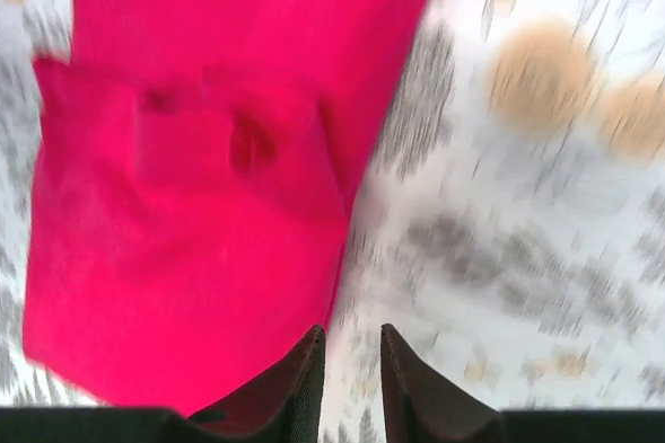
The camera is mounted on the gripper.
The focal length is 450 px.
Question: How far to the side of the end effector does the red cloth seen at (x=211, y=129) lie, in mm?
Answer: 69 mm to the left

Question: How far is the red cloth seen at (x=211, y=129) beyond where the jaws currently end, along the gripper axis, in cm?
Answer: 11.1 cm

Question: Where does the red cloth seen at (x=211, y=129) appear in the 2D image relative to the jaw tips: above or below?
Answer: above

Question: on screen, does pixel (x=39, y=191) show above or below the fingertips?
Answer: above

